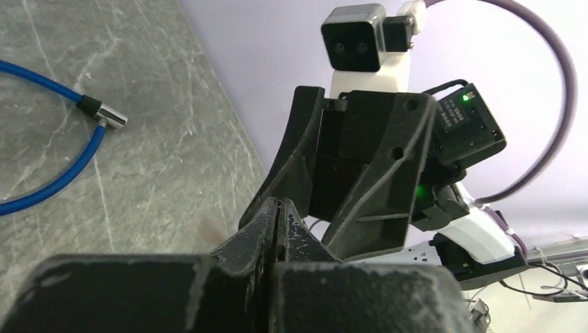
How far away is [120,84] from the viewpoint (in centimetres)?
47.9

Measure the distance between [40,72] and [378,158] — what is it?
43.6 cm

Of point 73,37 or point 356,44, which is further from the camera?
point 73,37

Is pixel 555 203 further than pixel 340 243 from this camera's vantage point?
Yes

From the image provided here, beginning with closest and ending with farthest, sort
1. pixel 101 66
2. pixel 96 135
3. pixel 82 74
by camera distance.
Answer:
pixel 96 135, pixel 82 74, pixel 101 66

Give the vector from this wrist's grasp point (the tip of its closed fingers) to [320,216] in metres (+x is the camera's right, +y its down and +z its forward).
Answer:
(0.027, 0.019, 0.083)

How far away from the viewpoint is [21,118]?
1.111 feet

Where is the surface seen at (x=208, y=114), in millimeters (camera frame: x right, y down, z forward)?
(-189, -121, 666)

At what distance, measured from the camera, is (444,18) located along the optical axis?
62.2cm

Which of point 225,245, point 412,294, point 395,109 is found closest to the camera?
point 412,294

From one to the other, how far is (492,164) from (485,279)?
334 mm

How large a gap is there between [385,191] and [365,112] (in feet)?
0.193

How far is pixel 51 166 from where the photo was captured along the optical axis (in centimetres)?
34.9

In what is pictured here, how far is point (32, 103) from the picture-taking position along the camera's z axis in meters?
0.354

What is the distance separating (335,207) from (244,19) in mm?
663

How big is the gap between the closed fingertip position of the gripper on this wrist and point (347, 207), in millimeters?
37

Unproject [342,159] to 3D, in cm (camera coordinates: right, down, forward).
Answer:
(3.7, -0.6, 22.1)

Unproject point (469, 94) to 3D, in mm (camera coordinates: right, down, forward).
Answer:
(146, -62, 246)

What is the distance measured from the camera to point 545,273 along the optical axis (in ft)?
2.343

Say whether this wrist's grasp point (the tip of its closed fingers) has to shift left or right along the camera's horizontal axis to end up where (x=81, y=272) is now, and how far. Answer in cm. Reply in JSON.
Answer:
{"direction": "left", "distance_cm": 1.8}

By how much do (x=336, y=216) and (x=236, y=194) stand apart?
519 millimetres

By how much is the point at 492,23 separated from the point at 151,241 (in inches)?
29.57

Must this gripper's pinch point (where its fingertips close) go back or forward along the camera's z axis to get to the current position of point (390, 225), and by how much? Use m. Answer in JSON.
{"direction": "forward", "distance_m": 0.046}

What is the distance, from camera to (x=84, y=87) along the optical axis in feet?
1.380

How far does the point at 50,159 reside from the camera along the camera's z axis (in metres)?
0.350

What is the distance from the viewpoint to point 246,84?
0.790m
